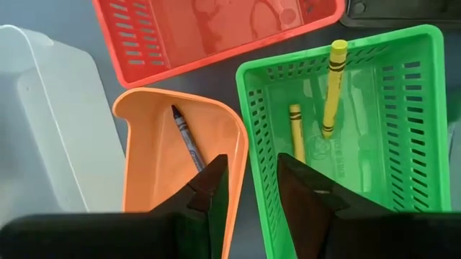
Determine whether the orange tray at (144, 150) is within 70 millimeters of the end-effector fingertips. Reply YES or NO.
NO
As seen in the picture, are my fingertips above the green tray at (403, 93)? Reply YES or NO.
NO
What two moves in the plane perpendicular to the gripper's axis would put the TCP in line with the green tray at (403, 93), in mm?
right by 105 millimeters / up by 23 millimeters
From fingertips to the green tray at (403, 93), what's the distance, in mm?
121 millimeters
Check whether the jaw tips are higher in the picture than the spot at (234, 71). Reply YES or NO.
NO
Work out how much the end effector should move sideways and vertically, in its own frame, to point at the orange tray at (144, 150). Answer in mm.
left by 87 millimeters / down by 38 millimeters
